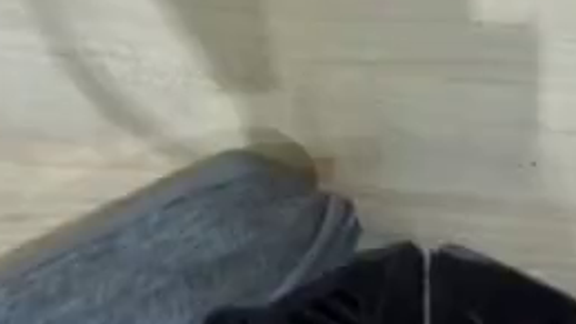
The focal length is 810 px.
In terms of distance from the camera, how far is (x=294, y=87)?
11.83 inches

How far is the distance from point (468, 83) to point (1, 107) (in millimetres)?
165

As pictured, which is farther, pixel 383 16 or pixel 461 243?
pixel 461 243

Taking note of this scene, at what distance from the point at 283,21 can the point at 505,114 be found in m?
0.090

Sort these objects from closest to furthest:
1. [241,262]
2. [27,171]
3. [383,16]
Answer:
[241,262], [383,16], [27,171]

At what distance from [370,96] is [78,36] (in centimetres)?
10.2

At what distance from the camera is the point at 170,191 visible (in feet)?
0.980

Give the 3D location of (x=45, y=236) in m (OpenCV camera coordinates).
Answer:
(-0.089, 0.028, 0.321)

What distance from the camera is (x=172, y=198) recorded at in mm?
292

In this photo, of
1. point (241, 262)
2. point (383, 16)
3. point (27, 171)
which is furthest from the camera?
point (27, 171)

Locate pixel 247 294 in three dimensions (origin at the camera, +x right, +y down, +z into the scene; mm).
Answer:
(-11, 40, 245)

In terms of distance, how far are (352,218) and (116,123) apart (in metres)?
0.096

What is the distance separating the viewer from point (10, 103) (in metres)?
0.302

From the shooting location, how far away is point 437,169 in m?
0.313

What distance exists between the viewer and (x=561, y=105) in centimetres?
30.3

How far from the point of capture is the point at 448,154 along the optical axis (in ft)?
1.019

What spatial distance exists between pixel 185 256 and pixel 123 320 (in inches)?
1.04

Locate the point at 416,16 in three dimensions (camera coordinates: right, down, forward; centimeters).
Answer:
(4.6, -5.2, 29.1)

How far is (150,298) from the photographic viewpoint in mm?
253

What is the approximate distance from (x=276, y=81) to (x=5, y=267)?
12.5cm

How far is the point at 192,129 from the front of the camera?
1.004ft

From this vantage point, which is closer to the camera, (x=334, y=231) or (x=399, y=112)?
(x=334, y=231)
